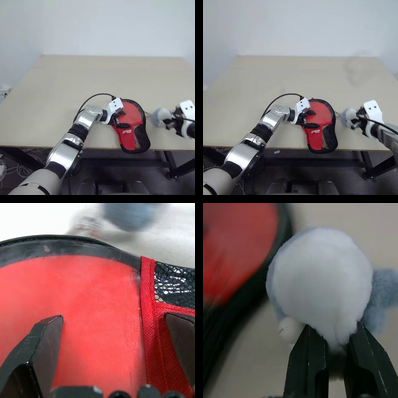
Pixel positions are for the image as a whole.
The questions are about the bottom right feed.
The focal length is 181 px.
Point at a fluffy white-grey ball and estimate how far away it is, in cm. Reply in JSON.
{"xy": [322, 287], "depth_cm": 6.7}
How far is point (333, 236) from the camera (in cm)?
7.6
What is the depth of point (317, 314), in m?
0.069
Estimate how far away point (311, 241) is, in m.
0.072
